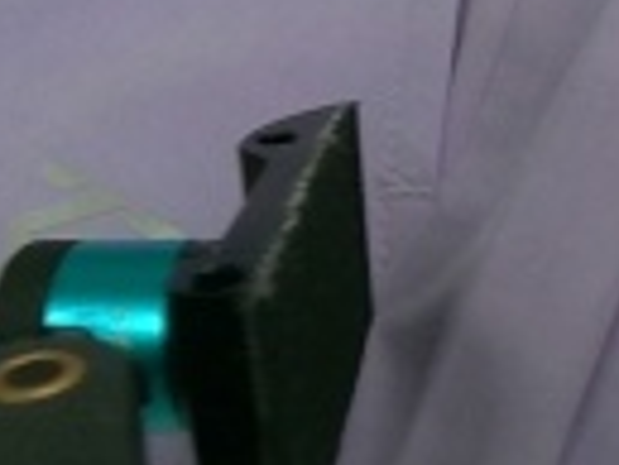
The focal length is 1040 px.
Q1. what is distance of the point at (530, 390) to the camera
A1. Maybe 0.089m.

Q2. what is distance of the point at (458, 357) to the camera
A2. Maybe 0.092m.

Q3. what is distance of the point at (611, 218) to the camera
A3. Maybe 0.092m.

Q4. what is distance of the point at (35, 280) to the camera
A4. Maybe 0.084m.

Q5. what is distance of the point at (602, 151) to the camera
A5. Maybe 0.093m.

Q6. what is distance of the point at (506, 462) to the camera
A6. Maybe 0.088m.

